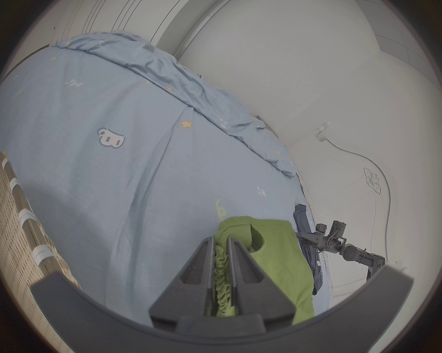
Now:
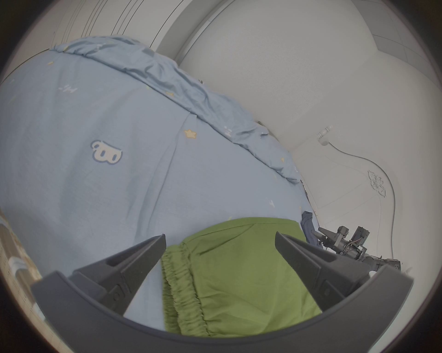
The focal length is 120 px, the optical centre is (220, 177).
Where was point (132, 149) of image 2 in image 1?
[133, 136]
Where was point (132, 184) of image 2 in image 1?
[133, 165]
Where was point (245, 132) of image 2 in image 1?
[240, 125]
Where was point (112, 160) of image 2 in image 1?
[116, 144]
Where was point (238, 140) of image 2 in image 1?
[233, 133]
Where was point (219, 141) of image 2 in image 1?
[214, 133]
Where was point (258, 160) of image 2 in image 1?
[253, 152]
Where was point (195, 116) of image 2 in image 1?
[192, 108]
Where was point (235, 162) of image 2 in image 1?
[228, 152]
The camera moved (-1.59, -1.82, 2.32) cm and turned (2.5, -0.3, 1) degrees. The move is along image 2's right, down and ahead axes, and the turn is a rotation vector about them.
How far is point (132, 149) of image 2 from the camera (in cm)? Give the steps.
In image 1: (133, 136)
Lens distortion: too large to triangulate
Estimated depth: about 15.5 cm
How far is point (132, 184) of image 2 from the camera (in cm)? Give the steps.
In image 1: (133, 165)
Lens distortion: too large to triangulate
Estimated depth: about 13.3 cm
